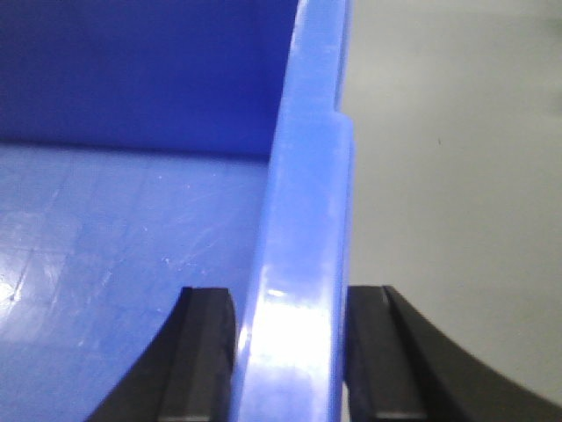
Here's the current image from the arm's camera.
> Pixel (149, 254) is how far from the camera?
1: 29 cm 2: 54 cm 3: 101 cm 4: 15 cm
1: 29 cm
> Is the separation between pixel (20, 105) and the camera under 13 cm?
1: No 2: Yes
1: No
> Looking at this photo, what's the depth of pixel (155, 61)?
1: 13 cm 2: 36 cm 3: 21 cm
3: 21 cm
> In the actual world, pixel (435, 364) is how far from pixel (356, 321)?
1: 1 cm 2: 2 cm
2: 2 cm
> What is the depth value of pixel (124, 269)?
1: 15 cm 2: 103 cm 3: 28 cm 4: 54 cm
3: 28 cm
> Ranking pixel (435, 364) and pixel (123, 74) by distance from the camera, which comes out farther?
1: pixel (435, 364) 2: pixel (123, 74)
2: pixel (123, 74)
